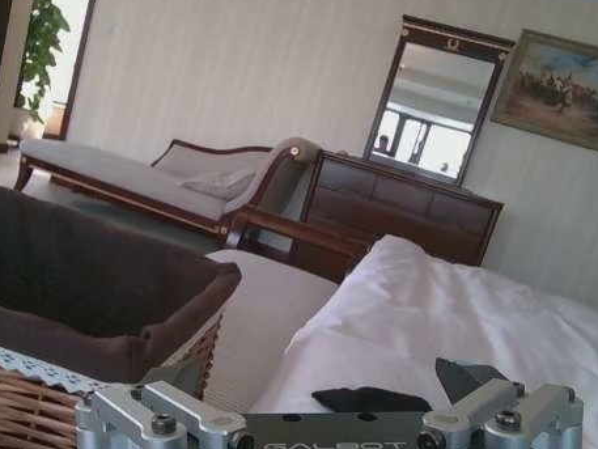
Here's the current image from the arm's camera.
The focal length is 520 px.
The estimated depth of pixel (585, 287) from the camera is 133.8 in.
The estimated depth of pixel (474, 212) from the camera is 119.7 in.
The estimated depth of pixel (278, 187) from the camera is 126.3 in.
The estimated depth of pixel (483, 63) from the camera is 134.1 in.
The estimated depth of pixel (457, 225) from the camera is 120.6 in.
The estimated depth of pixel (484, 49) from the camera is 132.9 in.
